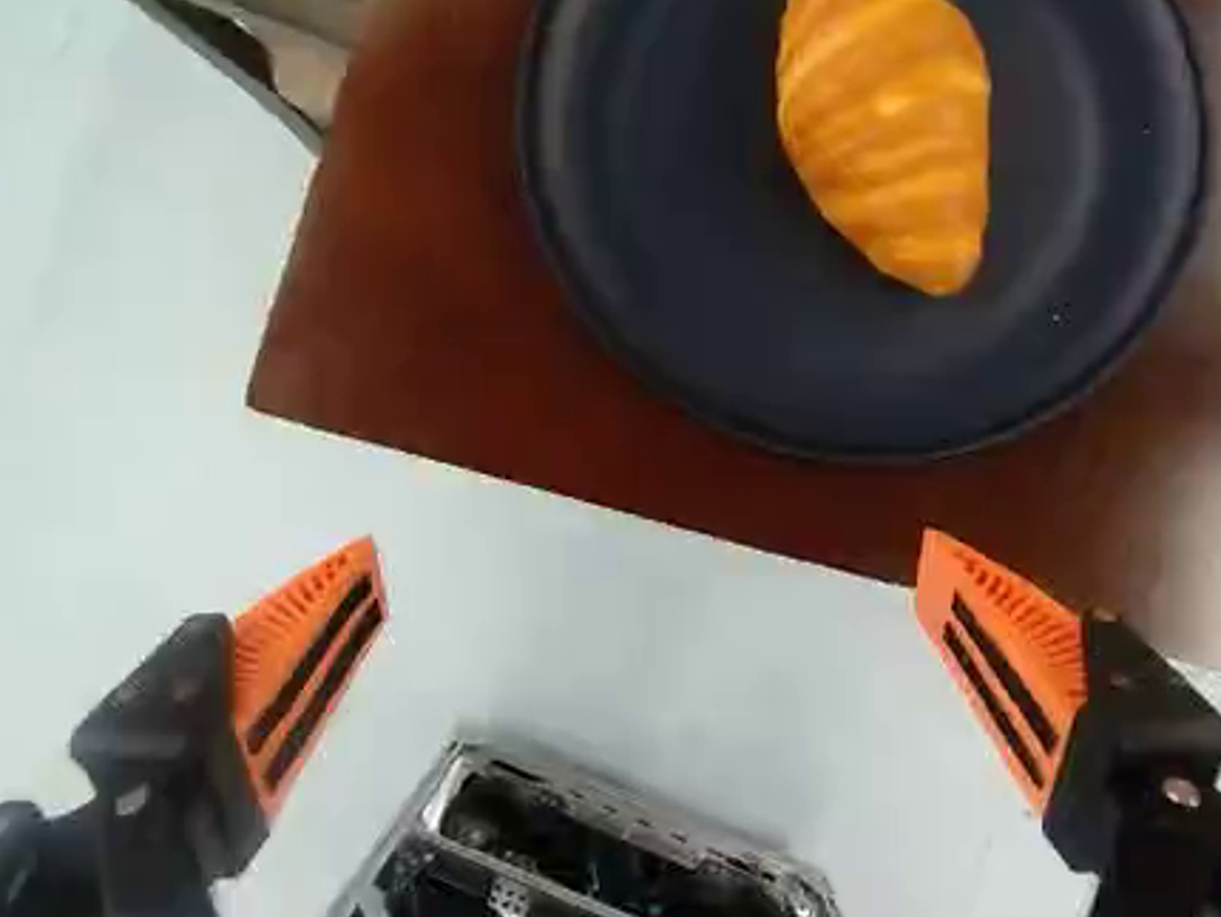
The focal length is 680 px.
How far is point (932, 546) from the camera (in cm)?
17.6
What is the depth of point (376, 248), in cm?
26.3
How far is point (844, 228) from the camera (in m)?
0.243
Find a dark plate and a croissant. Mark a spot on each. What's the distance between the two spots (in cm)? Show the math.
Dark plate: at (682, 231), depth ≈ 25.8 cm
Croissant: at (884, 69), depth ≈ 21.7 cm
Difference in the image plane ≈ 7.4 cm
Depth difference = 25.8 - 21.7 = 4.1 cm
Distance = sqrt(difference in the image plane^2 + depth difference^2) = sqrt(7.4^2 + 4.1^2) = 8.5 cm
